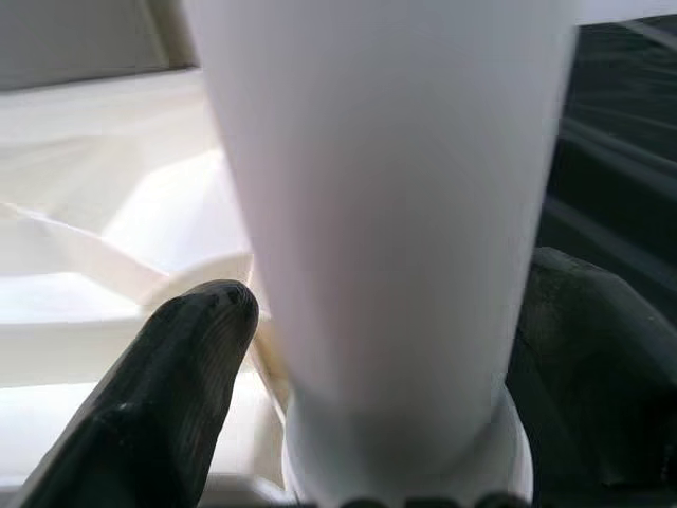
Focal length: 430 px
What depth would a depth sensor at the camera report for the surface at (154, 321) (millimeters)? 71 millimeters
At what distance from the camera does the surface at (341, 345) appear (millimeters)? 65 millimeters
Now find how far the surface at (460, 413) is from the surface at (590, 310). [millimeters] 27 millimeters
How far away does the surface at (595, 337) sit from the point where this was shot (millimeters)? 66 millimeters
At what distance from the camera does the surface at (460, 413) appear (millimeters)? 71 millimeters
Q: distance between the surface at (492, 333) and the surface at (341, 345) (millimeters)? 27 millimeters
